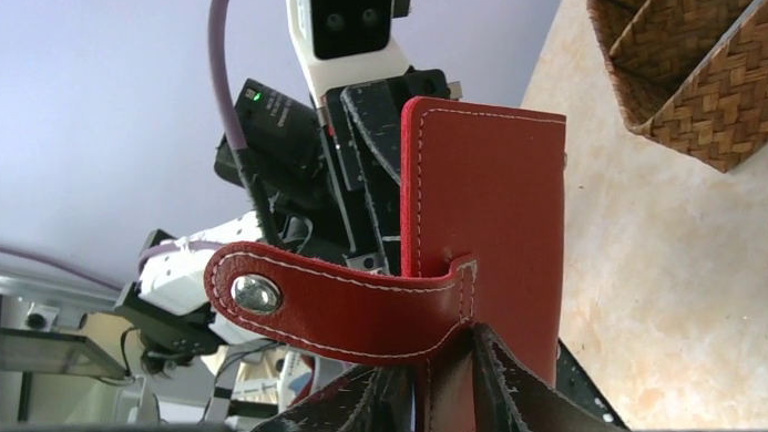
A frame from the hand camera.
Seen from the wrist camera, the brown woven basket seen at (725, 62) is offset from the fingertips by 14.8 centimeters right.
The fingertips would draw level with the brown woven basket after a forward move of 16.2 centimeters.
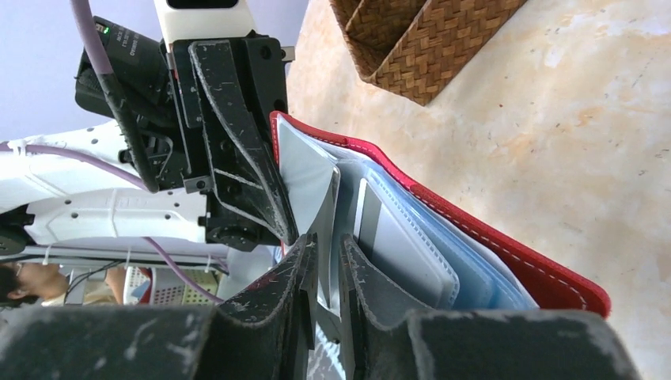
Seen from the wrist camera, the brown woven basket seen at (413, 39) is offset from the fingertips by 6.9 centimeters right.
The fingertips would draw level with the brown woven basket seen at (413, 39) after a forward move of 20.0 centimeters.
